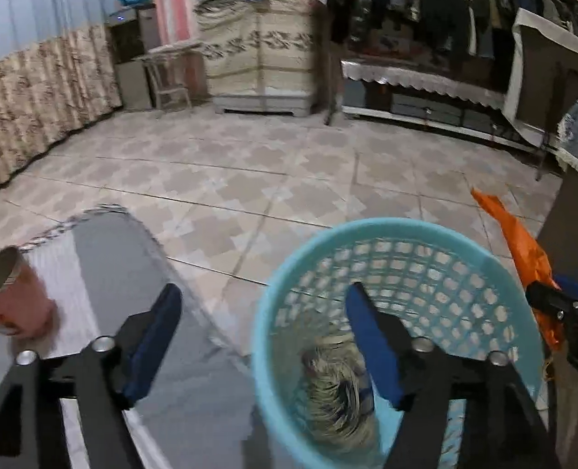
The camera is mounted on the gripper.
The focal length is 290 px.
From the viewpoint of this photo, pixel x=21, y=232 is 39.0 inches away.
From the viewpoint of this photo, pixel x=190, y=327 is 8.3 inches away.
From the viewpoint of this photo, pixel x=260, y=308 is 8.0 inches away.
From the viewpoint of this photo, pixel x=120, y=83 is 81.9 inches away.
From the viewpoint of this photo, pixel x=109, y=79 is 80.0 inches away.
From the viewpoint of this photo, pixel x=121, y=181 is 51.2 inches away.
